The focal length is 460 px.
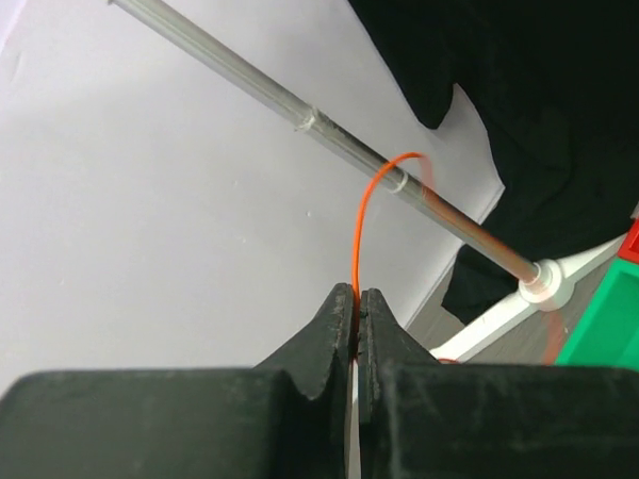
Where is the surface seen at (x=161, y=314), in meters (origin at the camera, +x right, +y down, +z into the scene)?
(-0.198, 0.095, 0.600)

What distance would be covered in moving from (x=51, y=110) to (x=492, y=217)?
1.767 ft

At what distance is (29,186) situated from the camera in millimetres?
501

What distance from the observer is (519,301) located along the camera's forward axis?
532 millimetres

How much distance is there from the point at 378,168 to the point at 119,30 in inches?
11.59

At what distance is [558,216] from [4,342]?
25.84 inches

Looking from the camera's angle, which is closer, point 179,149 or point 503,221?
point 179,149

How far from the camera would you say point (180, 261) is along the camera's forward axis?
0.58 meters

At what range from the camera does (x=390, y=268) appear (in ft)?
2.21

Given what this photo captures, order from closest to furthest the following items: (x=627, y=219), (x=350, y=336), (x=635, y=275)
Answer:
(x=350, y=336) < (x=635, y=275) < (x=627, y=219)

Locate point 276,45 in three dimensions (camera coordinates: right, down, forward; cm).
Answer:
(-4.6, -21.4, 51.3)

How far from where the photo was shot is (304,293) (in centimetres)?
64.9

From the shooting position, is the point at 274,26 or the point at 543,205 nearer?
the point at 274,26

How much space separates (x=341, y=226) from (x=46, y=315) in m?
0.37

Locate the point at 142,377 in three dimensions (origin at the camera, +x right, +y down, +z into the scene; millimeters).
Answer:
(-13, 10, 36)

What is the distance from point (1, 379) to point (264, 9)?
20.57 inches

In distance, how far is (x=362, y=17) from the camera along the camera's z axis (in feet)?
1.66

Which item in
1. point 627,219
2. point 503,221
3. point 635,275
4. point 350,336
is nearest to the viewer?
point 350,336

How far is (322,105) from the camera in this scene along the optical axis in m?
0.55

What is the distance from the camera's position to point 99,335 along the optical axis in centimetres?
58.8

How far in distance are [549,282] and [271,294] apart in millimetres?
353

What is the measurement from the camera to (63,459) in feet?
0.10

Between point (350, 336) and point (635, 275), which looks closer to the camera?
point (350, 336)
